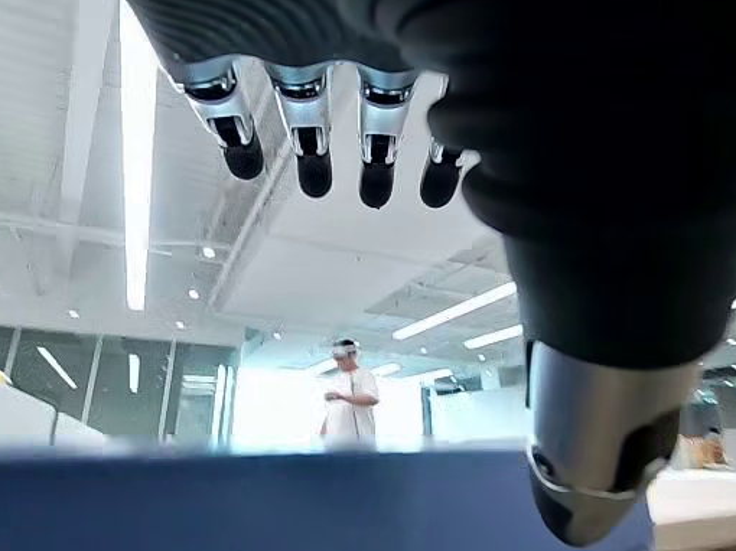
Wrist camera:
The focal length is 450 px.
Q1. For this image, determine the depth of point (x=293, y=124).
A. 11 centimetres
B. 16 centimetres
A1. B

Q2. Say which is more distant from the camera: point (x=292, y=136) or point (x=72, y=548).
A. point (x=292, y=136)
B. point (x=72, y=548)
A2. A

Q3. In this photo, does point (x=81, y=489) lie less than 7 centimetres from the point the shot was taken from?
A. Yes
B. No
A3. B

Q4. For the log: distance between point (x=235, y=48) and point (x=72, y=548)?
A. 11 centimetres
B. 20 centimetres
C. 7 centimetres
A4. A

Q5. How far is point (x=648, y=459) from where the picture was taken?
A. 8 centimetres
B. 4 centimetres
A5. A

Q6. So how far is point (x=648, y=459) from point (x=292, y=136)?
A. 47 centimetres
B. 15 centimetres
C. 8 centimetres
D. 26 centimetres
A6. B

